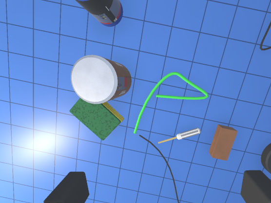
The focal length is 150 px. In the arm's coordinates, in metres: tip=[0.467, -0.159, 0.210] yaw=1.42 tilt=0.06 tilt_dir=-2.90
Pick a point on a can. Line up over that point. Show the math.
Can: pixel (99, 79)
Going straight down, the gripper lands at: (164, 104)
Gap right in the picture: about -0.097 m
Gap up in the picture: about 0.058 m
Picture right, in the arm's axes = (cos(yaw), sin(yaw)) = (cos(1.42), sin(1.42)) = (0.150, 0.989)
Picture up, in the arm's axes = (-sin(yaw), cos(yaw)) = (-0.989, 0.150)
Move = gap right * picture right + gap up * picture up = -0.097 * (0.150, 0.989) + 0.058 * (-0.989, 0.150) = (-0.072, -0.087) m
Goal = tip + move = (0.467, -0.159) + (-0.072, -0.087) = (0.395, -0.246) m
Distance to move = sqrt((-0.072)^2 + (-0.087)^2) = 0.113 m
Already lined up (within 0.02 m)? 0.113 >= 0.02, so no
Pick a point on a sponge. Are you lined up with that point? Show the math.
Sponge: pixel (97, 117)
Going straight down, the gripper lands at: (164, 104)
Gap right in the picture: about -0.145 m
Gap up in the picture: about -0.020 m
Picture right, in the arm's axes = (cos(yaw), sin(yaw)) = (cos(1.42), sin(1.42)) = (0.150, 0.989)
Picture up, in the arm's axes = (-sin(yaw), cos(yaw)) = (-0.989, 0.150)
Move = gap right * picture right + gap up * picture up = -0.145 * (0.150, 0.989) + (-0.020) * (-0.989, 0.150) = (-0.002, -0.146) m
Goal = tip + move = (0.467, -0.159) + (-0.002, -0.146) = (0.465, -0.305) m
Distance to move = sqrt((-0.002)^2 + (-0.146)^2) = 0.146 m
Lined up (within 0.02 m)? 0.146 >= 0.02, so no
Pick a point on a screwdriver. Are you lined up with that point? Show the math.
Screwdriver: pixel (184, 135)
Going straight down, the gripper lands at: (164, 104)
Gap right in the picture: about 0.044 m
Gap up in the picture: about -0.069 m
Picture right, in the arm's axes = (cos(yaw), sin(yaw)) = (cos(1.42), sin(1.42)) = (0.150, 0.989)
Picture up, in the arm's axes = (-sin(yaw), cos(yaw)) = (-0.989, 0.150)
Move = gap right * picture right + gap up * picture up = 0.044 * (0.150, 0.989) + (-0.069) * (-0.989, 0.150) = (0.075, 0.033) m
Goal = tip + move = (0.467, -0.159) + (0.075, 0.033) = (0.542, -0.126) m
Distance to move = sqrt(0.075^2 + 0.033^2) = 0.082 m
Lined up (within 0.02 m)? 0.082 >= 0.02, so no
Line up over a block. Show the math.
Block: pixel (222, 142)
Going straight down, the gripper lands at: (164, 104)
Gap right in the picture: about 0.125 m
Gap up in the picture: about -0.082 m
Picture right, in the arm's axes = (cos(yaw), sin(yaw)) = (cos(1.42), sin(1.42)) = (0.150, 0.989)
Picture up, in the arm's axes = (-sin(yaw), cos(yaw)) = (-0.989, 0.150)
Move = gap right * picture right + gap up * picture up = 0.125 * (0.150, 0.989) + (-0.082) * (-0.989, 0.150) = (0.100, 0.111) m
Goal = tip + move = (0.467, -0.159) + (0.100, 0.111) = (0.567, -0.048) m
Distance to move = sqrt(0.100^2 + 0.111^2) = 0.149 m
Already lined up (within 0.02 m)? 0.149 >= 0.02, so no
